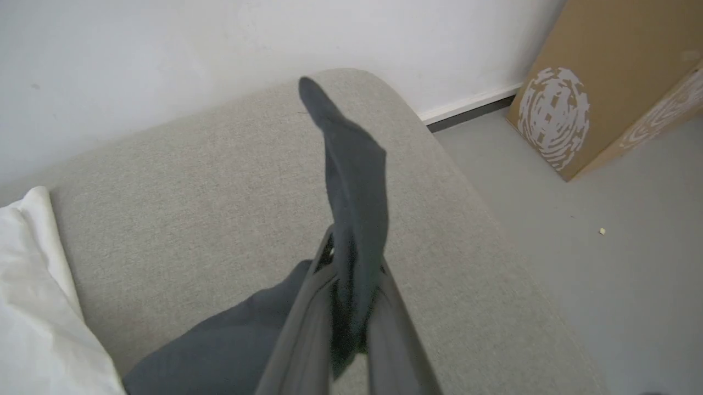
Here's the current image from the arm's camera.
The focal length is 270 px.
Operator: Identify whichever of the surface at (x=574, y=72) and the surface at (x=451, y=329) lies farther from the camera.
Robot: The surface at (x=574, y=72)
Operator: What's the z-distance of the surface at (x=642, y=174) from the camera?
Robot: About 0.628 m
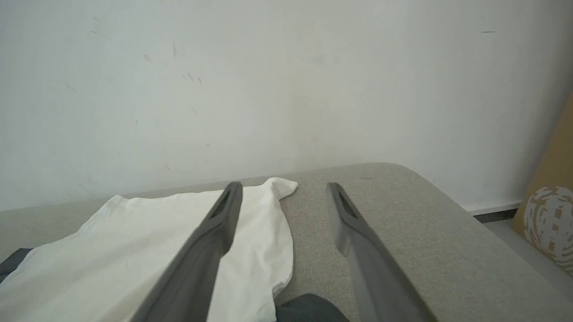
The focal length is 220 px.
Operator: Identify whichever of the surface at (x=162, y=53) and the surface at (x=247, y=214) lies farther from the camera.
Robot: The surface at (x=162, y=53)
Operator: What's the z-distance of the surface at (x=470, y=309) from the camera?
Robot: About 0.189 m
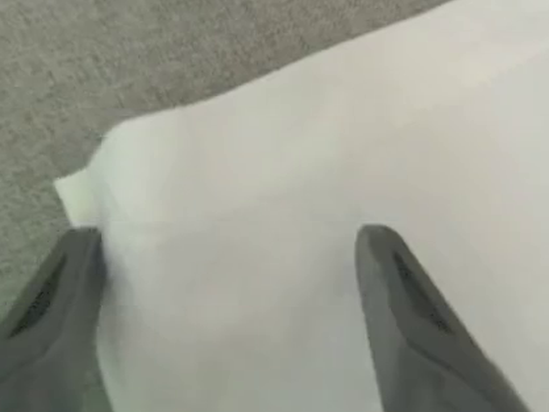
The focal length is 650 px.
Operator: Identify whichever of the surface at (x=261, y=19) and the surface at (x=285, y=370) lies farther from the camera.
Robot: The surface at (x=261, y=19)
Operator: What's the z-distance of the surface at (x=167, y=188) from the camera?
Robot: About 0.119 m
